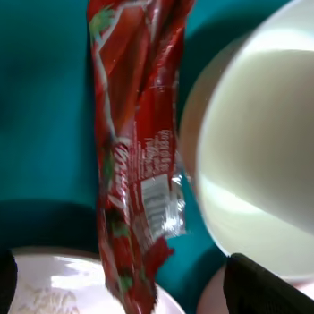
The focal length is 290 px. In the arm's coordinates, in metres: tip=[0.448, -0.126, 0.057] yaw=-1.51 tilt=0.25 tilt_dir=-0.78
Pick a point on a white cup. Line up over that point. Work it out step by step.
White cup: at (299, 144)
Where the gripper would land: (111, 240)
Error right in the picture ≈ 0.053 m
Error up in the picture ≈ 0.041 m
Picture right, in the arm's axes = (cos(yaw), sin(yaw)) = (cos(-1.51), sin(-1.51)) = (0.061, -0.998)
Picture up, in the arm's axes = (-sin(yaw), cos(yaw)) = (0.998, 0.061)
Move = error right * picture right + error up * picture up = 0.053 * (0.061, -0.998) + 0.041 * (0.998, 0.061) = (0.044, -0.050) m
New position = tip + move = (0.448, -0.126) + (0.044, -0.050) = (0.492, -0.176) m
Length of the move = sqrt(0.044^2 + (-0.050)^2) = 0.067 m
Already lined up (within 0.02 m)? 0.067 >= 0.02, so no
